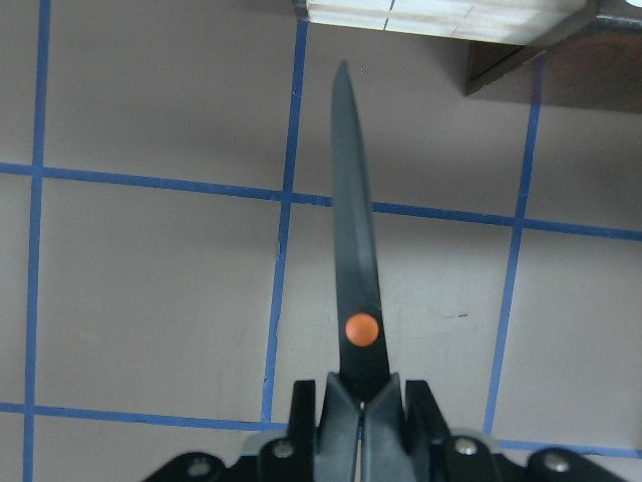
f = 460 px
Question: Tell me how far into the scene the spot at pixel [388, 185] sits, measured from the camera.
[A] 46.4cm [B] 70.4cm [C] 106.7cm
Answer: [A]

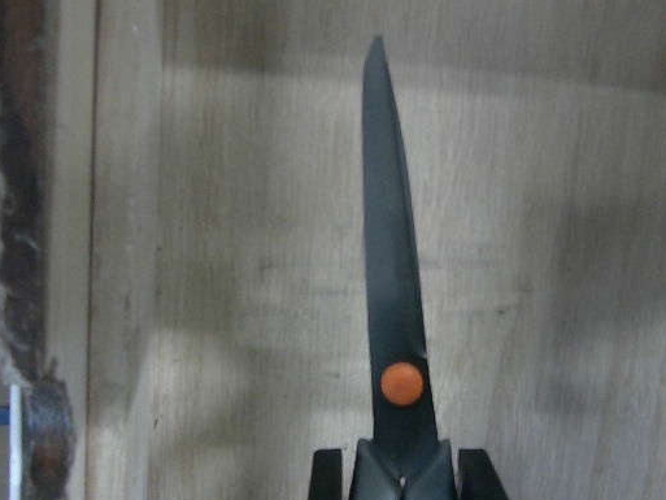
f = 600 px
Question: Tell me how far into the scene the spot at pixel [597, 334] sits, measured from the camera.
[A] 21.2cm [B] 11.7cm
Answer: [A]

